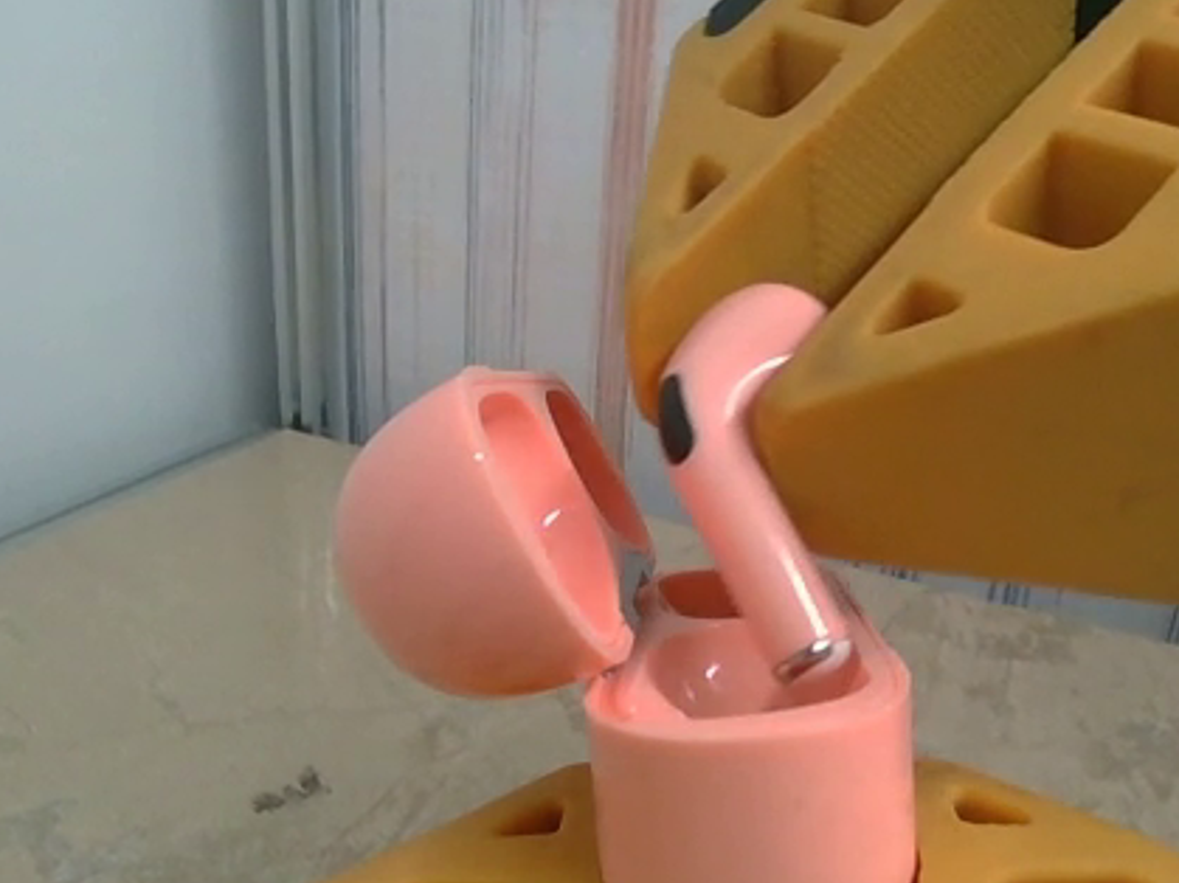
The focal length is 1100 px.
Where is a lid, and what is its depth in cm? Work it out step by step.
Pixel: (493, 549)
Opposite edges: (411, 405), (567, 682)
Span in pixels = √((567 − 411)² + (682 − 405)²) = 318 px
Actual span ≈ 2.2 cm
Depth = focal length × actual span / span in pixels = 1100 × 2.2 / 318 = 7.6 cm
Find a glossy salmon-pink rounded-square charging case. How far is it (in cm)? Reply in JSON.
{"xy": [755, 788], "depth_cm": 6.2}
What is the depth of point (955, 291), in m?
0.08
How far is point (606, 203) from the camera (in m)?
0.75
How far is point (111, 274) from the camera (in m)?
0.74
